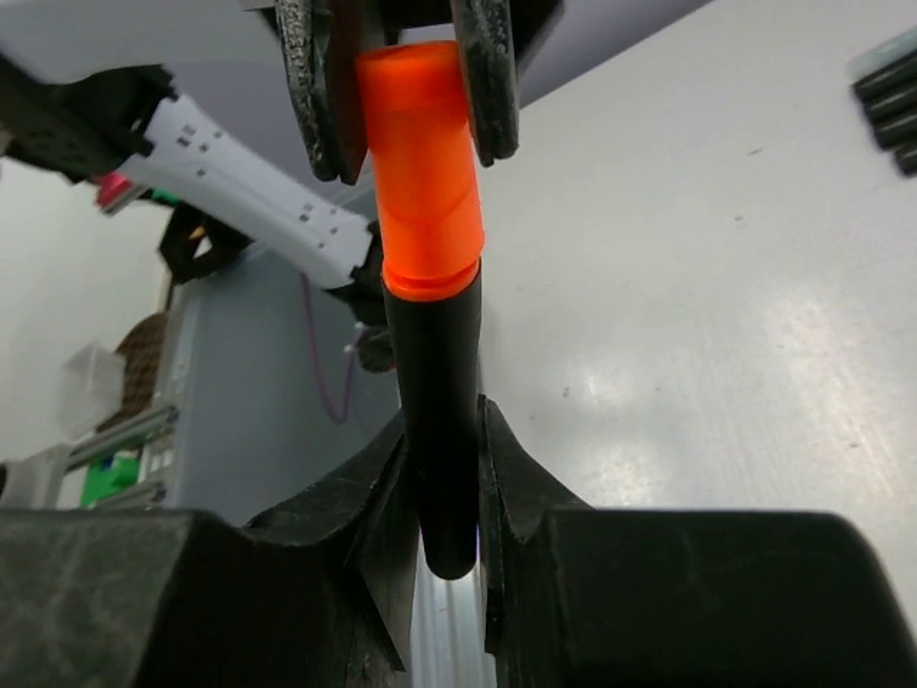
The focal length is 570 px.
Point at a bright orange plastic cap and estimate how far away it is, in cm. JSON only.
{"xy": [411, 92], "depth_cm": 7.1}
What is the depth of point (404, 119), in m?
0.07
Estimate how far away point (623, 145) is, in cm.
60.1
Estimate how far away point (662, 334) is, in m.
0.49
